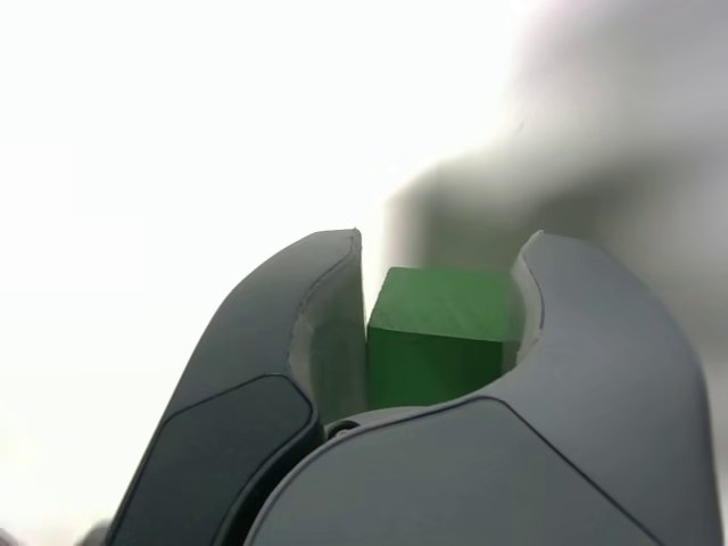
**Question:** Roughly how much farther back than point (596, 23) is point (124, 255)? Answer in a sentence.
**Answer:** Point (124, 255) is farther by 10.0 cm.

**Question:** Roughly how much farther back than point (610, 221) is point (286, 209)? Answer in a sentence.
**Answer:** Point (286, 209) is farther by 3.3 cm.

**Question:** Could you estimate how far point (377, 239) is from the camera? Answer in a sentence.
**Answer:** It's about 20.0 cm away.

**Question:** Point (190, 240) from point (610, 221), distance? Tell me briefly.
**Answer:** About 19.2 cm, straight-line.

**Question:** how far away is point (38, 24) from the camera in this shot
Answer in a sentence.
**Answer:** That's 19.2 cm.

**Question:** What's the length of the vector from point (596, 23) to point (38, 24)? Tell me briefly.
**Answer:** 22.4 cm

**Question:** Give me the range from the camera to point (190, 240). Tell me briefly.
**Answer:** Estimated at 22.6 cm.

